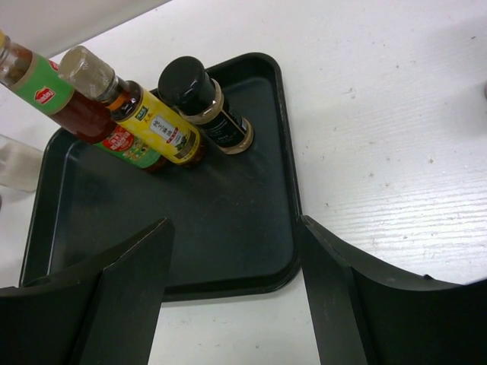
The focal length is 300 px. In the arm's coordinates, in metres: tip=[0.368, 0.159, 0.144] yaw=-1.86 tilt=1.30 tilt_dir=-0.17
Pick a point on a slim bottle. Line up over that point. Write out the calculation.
Slim bottle: pixel (134, 108)
Going straight down, the gripper lands at: (299, 259)
Gap right in the picture ≈ -0.096 m
Gap up in the picture ≈ 0.111 m
Picture right, in the arm's axes = (cos(yaw), sin(yaw)) = (cos(-1.86), sin(-1.86)) = (-0.285, -0.958)
Picture up, in the arm's axes = (-sin(yaw), cos(yaw)) = (0.958, -0.285)
Move = gap right × picture right + gap up × picture up = -0.096 × (-0.285, -0.958) + 0.111 × (0.958, -0.285) = (0.134, 0.060) m
Target = tip + move = (0.368, 0.159) + (0.134, 0.060) = (0.502, 0.219) m
Length of the move = √(0.134² + 0.060²) = 0.147 m
Lined up before moving (within 0.02 m)? 0.147 ≥ 0.02, so no
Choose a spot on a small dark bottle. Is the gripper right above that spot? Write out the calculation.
Small dark bottle: pixel (186, 87)
Going straight down, the gripper lands at: (299, 259)
Gap right in the picture ≈ -0.044 m
Gap up in the picture ≈ 0.111 m
Picture right, in the arm's axes = (cos(yaw), sin(yaw)) = (cos(-1.86), sin(-1.86)) = (-0.285, -0.958)
Picture up, in the arm's axes = (-sin(yaw), cos(yaw)) = (0.958, -0.285)
Move = gap right × picture right + gap up × picture up = -0.044 × (-0.285, -0.958) + 0.111 × (0.958, -0.285) = (0.119, 0.011) m
Target = tip + move = (0.368, 0.159) + (0.119, 0.011) = (0.487, 0.170) m
Length of the move = √(0.119² + 0.011²) = 0.120 m
Lined up (within 0.02 m)? 0.120 ≥ 0.02, so no
